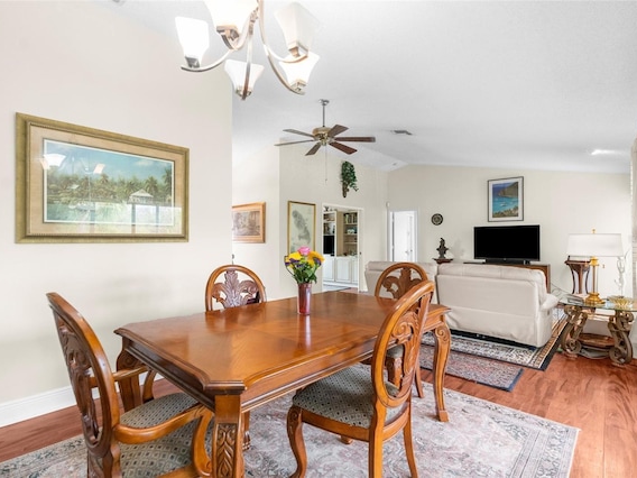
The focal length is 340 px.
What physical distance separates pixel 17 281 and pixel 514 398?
348cm

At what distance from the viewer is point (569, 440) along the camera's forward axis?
1.98 metres

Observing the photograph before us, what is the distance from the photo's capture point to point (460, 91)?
3238 millimetres

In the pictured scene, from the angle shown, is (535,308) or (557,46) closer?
(557,46)

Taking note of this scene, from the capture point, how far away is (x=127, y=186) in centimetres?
266

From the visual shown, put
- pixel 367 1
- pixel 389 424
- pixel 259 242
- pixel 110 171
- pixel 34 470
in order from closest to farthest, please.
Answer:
pixel 389 424
pixel 34 470
pixel 367 1
pixel 110 171
pixel 259 242

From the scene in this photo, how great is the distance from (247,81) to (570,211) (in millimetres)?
6477

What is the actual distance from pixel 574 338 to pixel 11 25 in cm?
512

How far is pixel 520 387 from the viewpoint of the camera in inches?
106

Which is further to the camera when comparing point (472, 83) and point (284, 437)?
point (472, 83)

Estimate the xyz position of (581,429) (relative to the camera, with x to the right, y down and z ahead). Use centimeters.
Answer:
(157, 114, 210)

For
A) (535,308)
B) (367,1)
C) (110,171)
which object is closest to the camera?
(367,1)

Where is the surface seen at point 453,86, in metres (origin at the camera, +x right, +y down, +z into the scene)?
(1.22, -1.38, 3.16)

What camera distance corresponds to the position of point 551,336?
4021mm

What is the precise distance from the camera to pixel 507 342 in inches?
146

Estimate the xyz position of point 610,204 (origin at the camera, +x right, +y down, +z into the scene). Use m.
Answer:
(4.86, -0.57, 5.88)

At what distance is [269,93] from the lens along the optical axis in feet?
13.1

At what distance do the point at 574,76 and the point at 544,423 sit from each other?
243 cm

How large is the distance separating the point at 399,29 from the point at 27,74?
2502 mm

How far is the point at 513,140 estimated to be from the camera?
4.61 metres

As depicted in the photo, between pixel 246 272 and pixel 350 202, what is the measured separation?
5.20 metres

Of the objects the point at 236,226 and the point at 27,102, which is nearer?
the point at 27,102

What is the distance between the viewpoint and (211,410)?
108 cm
